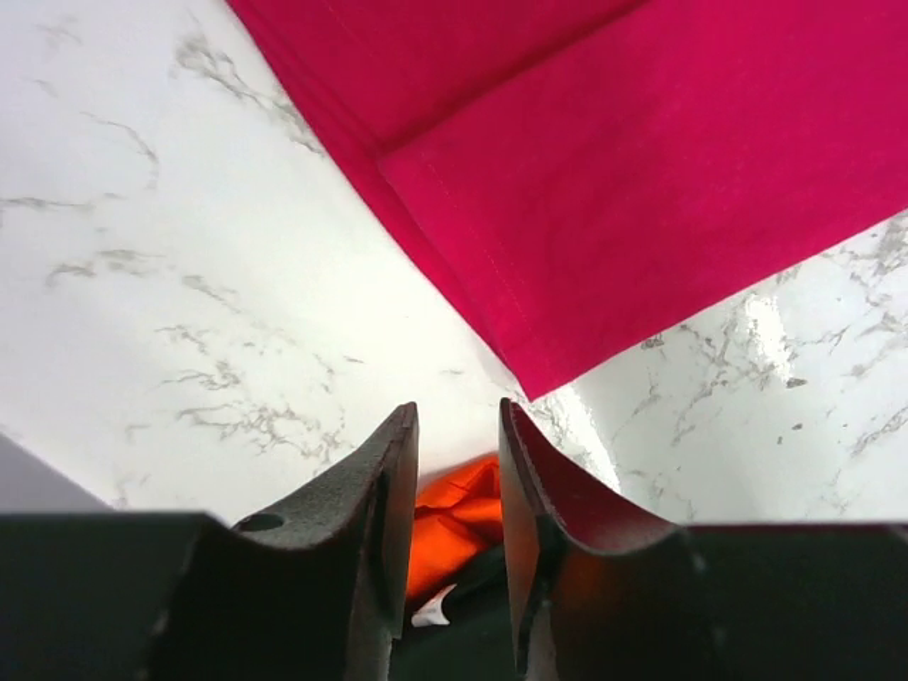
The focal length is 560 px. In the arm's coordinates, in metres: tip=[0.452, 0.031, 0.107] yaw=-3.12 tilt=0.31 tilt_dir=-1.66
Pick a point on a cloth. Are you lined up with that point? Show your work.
Cloth: pixel (593, 169)
Going straight down, the gripper lands at: (449, 265)
Error right in the picture ≈ 0.055 m
Error up in the picture ≈ 0.039 m
Picture right, in the arm's axes = (cos(yaw), sin(yaw)) = (cos(-3.12), sin(-3.12)) = (-1.000, -0.022)
Picture up, in the arm's axes = (-sin(yaw), cos(yaw)) = (0.022, -1.000)
Move = error right * picture right + error up * picture up = 0.055 * (-1.000, -0.022) + 0.039 * (0.022, -1.000) = (-0.054, -0.040) m
Goal = tip + move = (0.452, 0.031) + (-0.054, -0.040) = (0.398, -0.009) m
Length of the move = sqrt((-0.054)^2 + (-0.040)^2) = 0.067 m
Lined up (within 0.02 m)? 0.067 >= 0.02, so no
